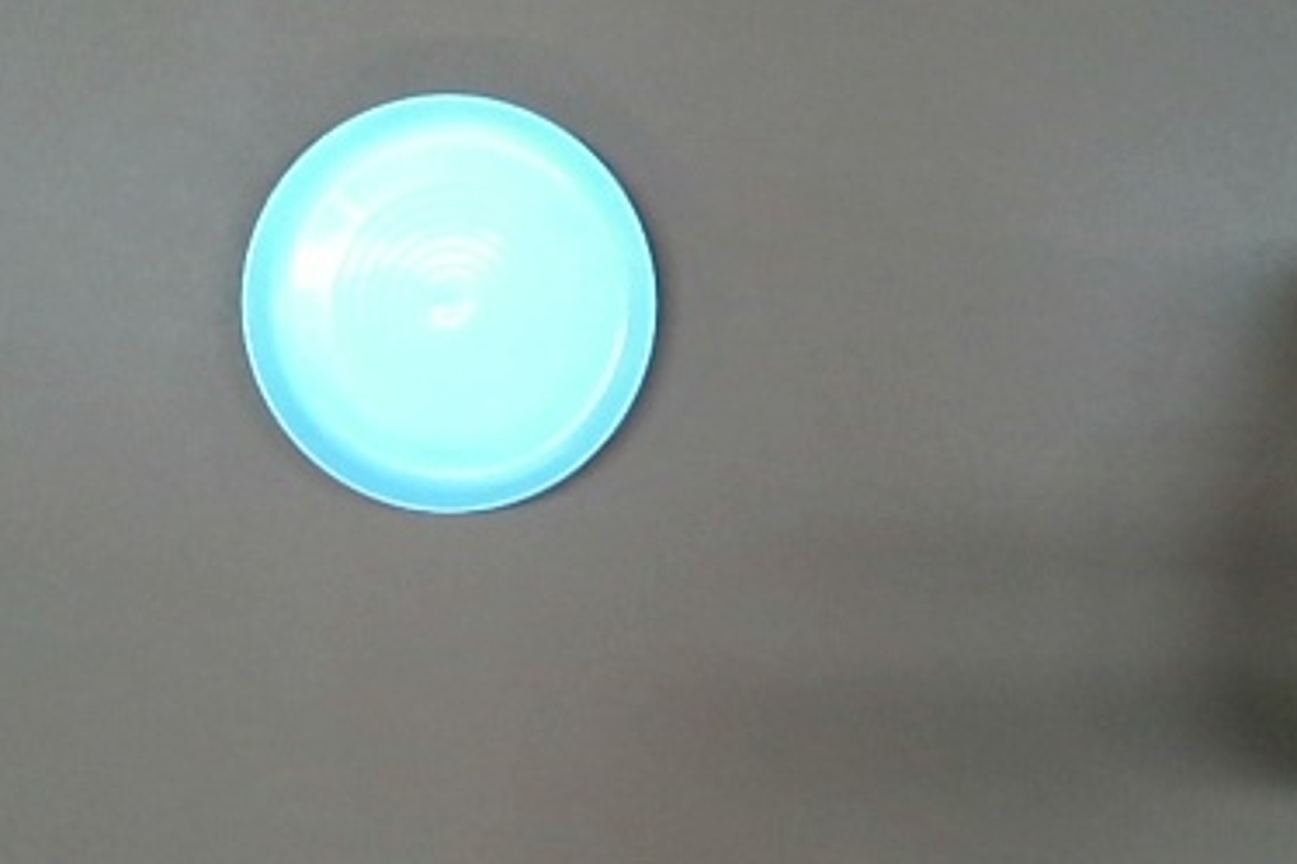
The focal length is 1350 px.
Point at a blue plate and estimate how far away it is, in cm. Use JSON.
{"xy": [449, 265], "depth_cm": 61.1}
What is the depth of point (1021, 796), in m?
0.63
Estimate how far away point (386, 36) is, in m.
0.61
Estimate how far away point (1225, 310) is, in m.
0.61
